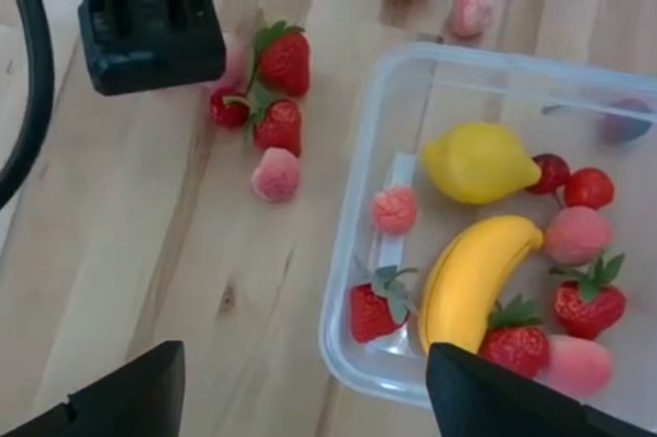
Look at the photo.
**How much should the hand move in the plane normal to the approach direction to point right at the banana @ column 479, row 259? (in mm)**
Move the gripper 100 mm to the right and 22 mm down.

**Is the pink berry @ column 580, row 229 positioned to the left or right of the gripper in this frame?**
For the pink berry @ column 580, row 229, it's right.

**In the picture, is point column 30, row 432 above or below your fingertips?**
Point column 30, row 432 appears below the fingertips in the picture.

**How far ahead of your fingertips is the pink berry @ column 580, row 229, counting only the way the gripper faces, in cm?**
15.3 cm.

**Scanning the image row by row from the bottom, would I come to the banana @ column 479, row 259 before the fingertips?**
No.

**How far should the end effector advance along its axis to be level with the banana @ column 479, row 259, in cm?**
Something like 14.3 cm.

